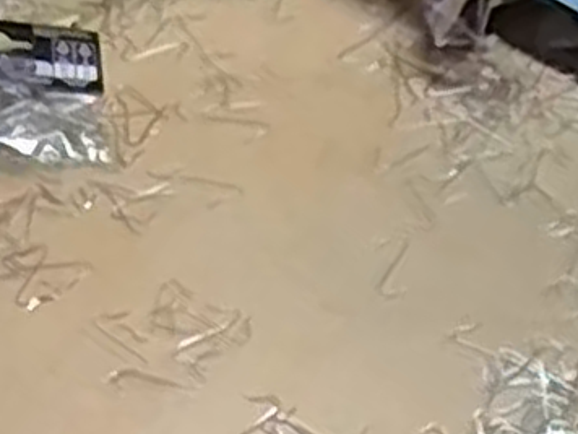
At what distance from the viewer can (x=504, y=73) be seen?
22.43 inches

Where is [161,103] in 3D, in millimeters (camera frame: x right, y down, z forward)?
(-63, -55, 552)

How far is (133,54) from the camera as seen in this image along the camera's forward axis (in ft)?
1.904

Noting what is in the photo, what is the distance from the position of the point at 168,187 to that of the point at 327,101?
97mm

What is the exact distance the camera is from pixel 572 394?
1.394ft

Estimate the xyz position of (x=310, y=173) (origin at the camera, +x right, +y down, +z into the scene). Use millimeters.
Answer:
(9, -19, 519)

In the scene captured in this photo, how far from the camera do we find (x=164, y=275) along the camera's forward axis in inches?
18.41

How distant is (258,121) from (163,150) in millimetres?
50

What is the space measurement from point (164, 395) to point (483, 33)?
265mm

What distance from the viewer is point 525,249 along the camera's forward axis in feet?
1.585

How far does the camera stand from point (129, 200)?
50.4cm

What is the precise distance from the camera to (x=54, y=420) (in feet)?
1.354

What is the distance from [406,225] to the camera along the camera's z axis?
0.495 meters

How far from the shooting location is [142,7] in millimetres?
618

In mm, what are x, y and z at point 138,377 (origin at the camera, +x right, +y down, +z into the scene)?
(-59, 63, 431)

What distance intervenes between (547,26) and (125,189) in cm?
23.0
